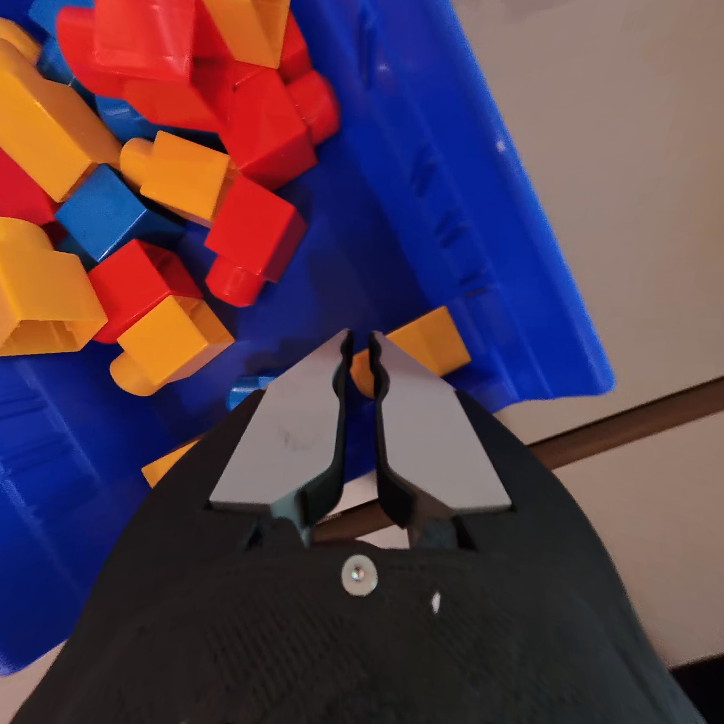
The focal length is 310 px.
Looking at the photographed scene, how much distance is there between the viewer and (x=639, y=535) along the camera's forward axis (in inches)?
7.63

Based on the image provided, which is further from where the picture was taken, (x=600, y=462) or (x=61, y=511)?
(x=600, y=462)

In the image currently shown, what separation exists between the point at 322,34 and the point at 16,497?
9.06 inches

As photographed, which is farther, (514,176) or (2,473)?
(2,473)

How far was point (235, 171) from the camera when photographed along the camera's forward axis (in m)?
0.152

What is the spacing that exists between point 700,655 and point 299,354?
1.071ft

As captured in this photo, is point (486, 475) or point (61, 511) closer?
point (486, 475)

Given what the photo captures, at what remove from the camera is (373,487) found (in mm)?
198

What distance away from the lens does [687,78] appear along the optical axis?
0.164 m

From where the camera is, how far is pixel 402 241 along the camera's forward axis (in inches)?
6.82

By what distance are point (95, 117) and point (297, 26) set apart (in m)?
0.110

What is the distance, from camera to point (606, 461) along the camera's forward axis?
0.621ft

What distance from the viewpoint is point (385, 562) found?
0.051 metres

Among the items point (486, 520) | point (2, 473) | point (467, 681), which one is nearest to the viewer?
point (467, 681)

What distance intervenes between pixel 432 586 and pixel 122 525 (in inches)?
6.67

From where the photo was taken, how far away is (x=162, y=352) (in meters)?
0.157

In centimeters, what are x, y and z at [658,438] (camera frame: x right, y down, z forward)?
(18.0, 4.7, 18.6)

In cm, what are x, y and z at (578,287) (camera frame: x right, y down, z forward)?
(12.6, -4.3, 17.9)

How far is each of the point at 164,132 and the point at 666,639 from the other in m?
0.424

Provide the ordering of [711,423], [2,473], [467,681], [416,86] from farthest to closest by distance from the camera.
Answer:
[711,423], [2,473], [416,86], [467,681]

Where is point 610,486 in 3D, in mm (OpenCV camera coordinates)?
(154, 77, 191)

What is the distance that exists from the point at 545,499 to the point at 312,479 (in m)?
0.050

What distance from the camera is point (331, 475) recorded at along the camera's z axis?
7.2 cm
